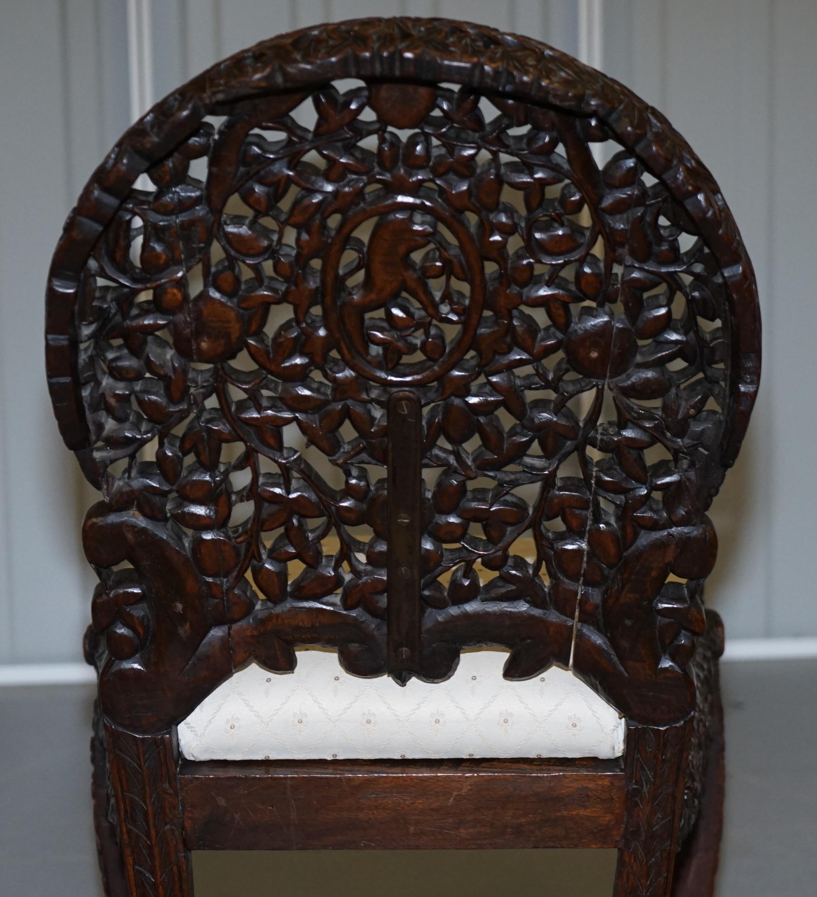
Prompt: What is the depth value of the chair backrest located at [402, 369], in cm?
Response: 128.8

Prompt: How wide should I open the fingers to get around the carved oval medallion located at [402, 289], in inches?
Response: 4.4

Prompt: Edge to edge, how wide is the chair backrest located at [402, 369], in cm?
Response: 50.7

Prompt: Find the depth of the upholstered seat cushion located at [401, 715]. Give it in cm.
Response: 137.6

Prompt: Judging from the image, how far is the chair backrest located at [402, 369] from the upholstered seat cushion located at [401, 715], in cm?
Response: 27.6

